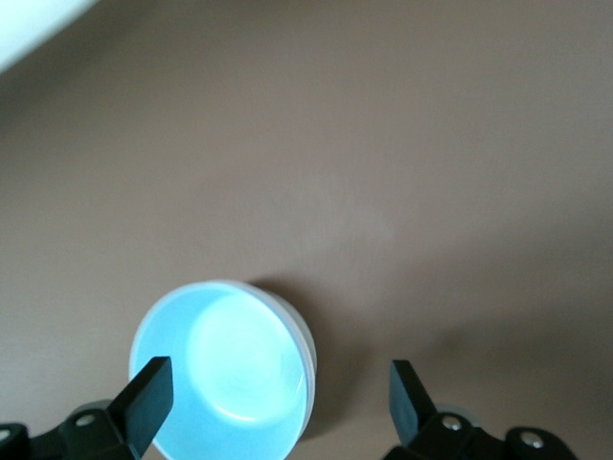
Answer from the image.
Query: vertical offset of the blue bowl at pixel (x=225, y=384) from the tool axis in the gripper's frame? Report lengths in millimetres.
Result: down by 66 mm
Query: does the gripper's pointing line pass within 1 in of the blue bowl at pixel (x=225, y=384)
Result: no
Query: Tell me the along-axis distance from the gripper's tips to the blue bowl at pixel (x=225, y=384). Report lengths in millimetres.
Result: 102 mm
